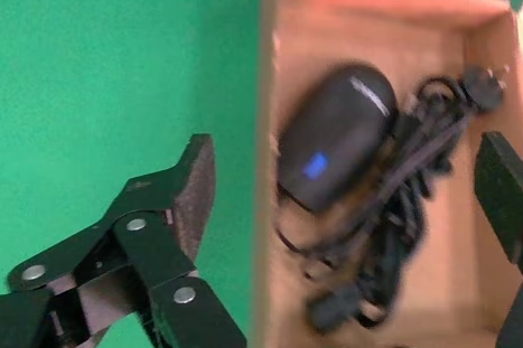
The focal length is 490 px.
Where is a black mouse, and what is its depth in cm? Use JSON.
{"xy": [336, 135], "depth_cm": 30.3}
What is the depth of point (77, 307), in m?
0.096
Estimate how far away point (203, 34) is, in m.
0.318
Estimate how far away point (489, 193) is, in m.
0.140
